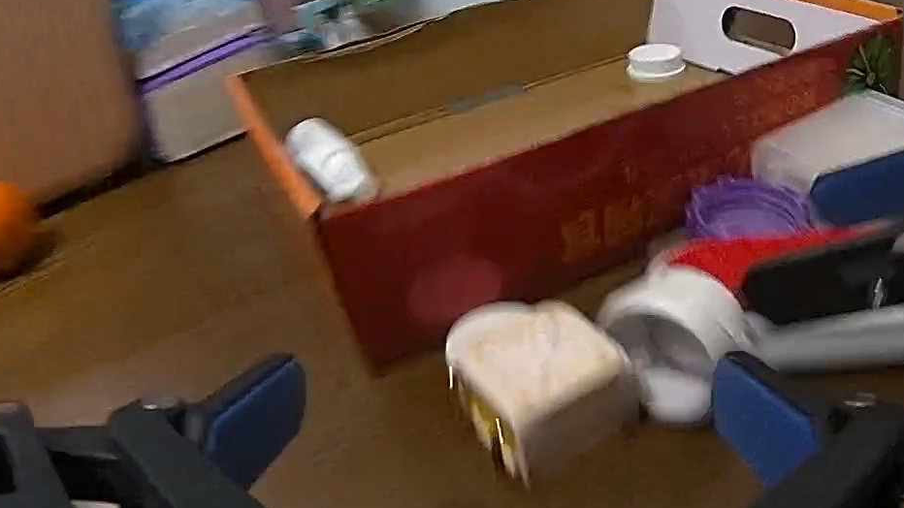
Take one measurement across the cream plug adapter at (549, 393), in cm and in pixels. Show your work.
True size ≈ 5.7 cm
Edges: (492, 304), (586, 450)
Size in the image = √((586 - 492)² + (450 - 304)²) = 174 px
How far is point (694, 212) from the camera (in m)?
0.297
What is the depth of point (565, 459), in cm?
21.6
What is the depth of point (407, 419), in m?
0.243
